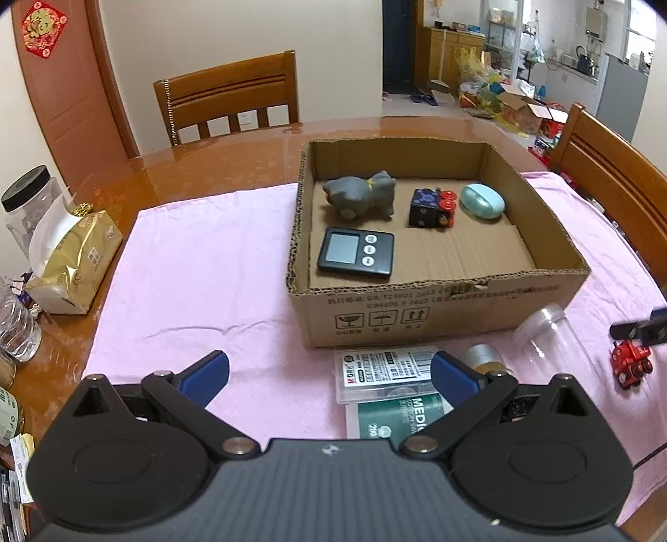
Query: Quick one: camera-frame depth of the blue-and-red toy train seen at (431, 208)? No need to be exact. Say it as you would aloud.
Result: thirty-one centimetres
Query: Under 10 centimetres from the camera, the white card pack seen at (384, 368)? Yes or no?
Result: no
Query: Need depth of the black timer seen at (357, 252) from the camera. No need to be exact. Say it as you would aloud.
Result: twenty-nine centimetres
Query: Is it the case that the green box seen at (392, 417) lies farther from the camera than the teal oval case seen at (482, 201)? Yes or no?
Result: no
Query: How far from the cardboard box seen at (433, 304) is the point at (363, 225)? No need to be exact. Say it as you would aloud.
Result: fifteen centimetres
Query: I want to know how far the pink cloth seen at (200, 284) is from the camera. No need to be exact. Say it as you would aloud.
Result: thirty-one centimetres
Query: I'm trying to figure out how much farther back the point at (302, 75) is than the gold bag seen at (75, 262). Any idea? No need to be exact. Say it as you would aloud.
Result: one hundred forty-three centimetres
